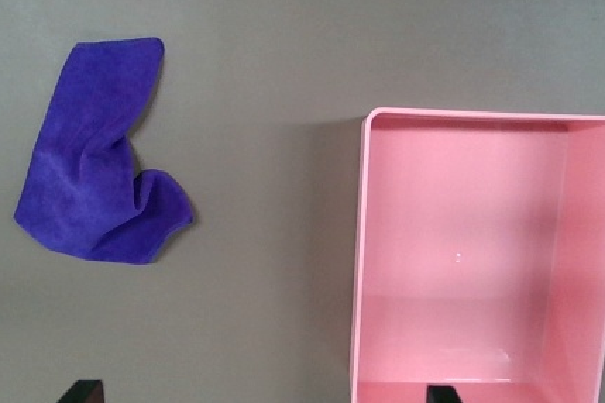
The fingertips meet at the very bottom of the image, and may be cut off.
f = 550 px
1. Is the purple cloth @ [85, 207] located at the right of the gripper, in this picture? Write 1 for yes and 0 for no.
0
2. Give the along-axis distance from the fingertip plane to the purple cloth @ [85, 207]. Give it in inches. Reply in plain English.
Looking down the gripper's axis, the fingertips are behind the purple cloth @ [85, 207] by 15.6 inches.
